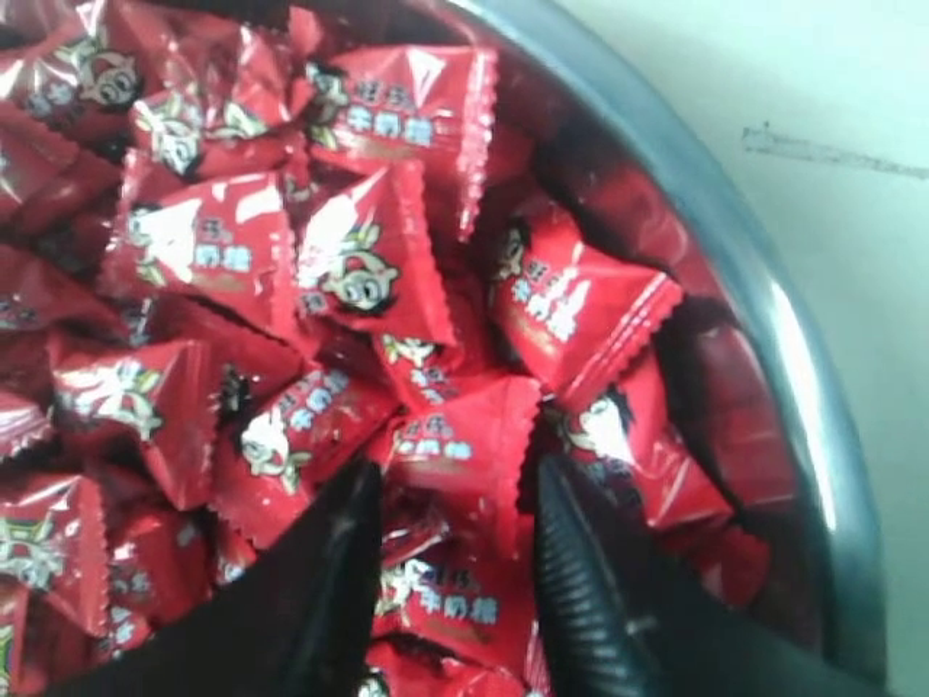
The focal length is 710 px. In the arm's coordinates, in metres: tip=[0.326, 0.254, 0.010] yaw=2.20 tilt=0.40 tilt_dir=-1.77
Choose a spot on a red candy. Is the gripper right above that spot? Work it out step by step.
Red candy: pixel (369, 276)
Spot straight below the gripper: (458, 508)
Gap right in the image ≈ -0.016 m
Gap up in the image ≈ 0.038 m
Image right, in the arm's axes = (cos(yaw), sin(yaw)) = (cos(2.20), sin(2.20)) = (-0.589, 0.808)
Image up, in the arm's axes = (-sin(yaw), cos(yaw)) = (-0.808, -0.589)
Move = gap right · image right + gap up · image up = -0.016 · (-0.589, 0.808) + 0.038 · (-0.808, -0.589) = (-0.021, -0.035) m
New position = tip + move = (0.326, 0.254) + (-0.021, -0.035) = (0.305, 0.219) m
Length of the move = √((-0.021)² + (-0.035)²) = 0.041 m
Lined up (within 0.02 m)? 0.041 ≥ 0.02, so no
